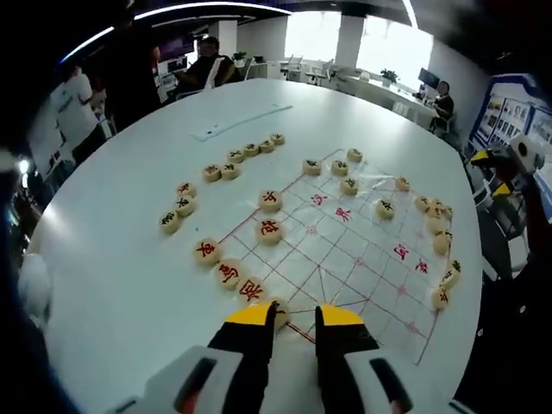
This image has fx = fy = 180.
the chessboard at (345, 250) observed depth:
183 mm
viewer distance to pixel (233, 187):
231 mm
sensor-to-pixel (186, 122) distance:
385 mm
measured distance the chessboard at (345, 250) to pixel (186, 122):
499 mm
lens-to-pixel (397, 334) distance:
128 mm
far object pixel (344, 125) vs pixel (279, 373):
pixel (344, 125)
pixel (348, 262) camera range:
175 mm
sensor-to-pixel (335, 76) distance:
3112 mm
